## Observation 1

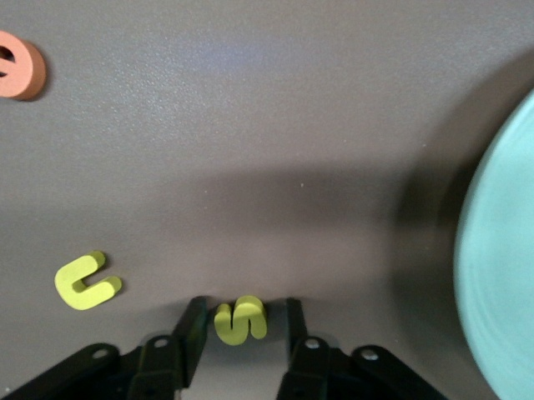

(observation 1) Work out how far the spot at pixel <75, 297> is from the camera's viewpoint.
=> 148 mm
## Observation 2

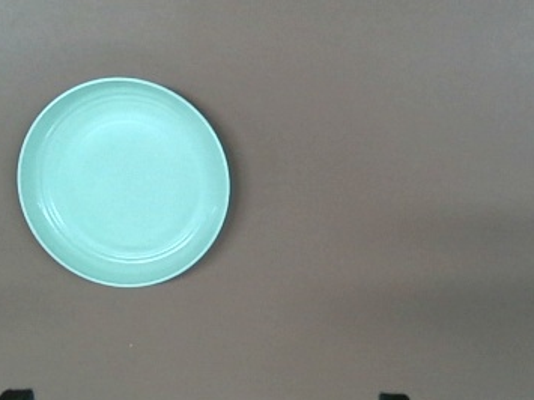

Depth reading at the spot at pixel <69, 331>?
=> 596 mm
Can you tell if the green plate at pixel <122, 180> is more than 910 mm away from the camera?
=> No
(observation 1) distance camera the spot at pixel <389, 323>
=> 157 mm
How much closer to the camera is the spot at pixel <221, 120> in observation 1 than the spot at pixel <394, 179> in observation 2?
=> 424 mm
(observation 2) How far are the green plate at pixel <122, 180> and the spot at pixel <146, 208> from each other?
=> 35 mm
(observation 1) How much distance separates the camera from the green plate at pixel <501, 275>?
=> 146 mm
